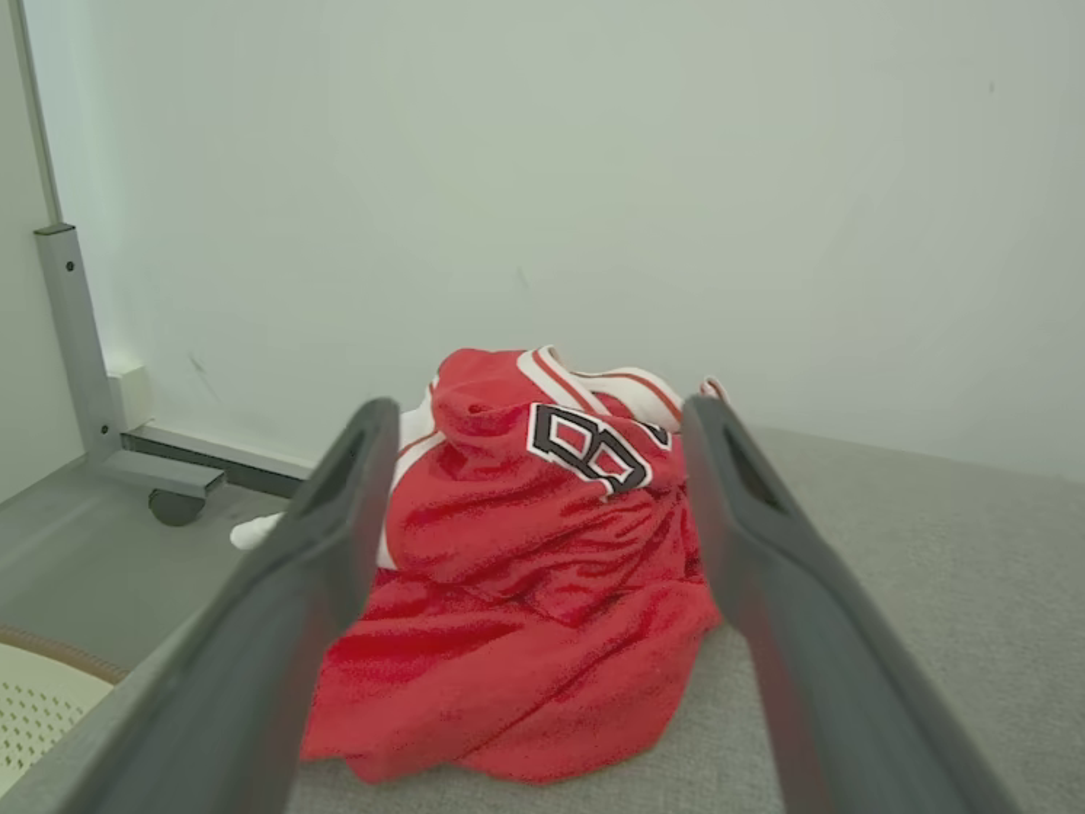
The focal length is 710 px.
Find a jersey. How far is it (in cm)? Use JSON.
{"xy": [534, 602], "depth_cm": 27.3}
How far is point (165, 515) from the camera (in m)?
0.96
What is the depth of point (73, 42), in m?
0.81
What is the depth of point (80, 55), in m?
0.83
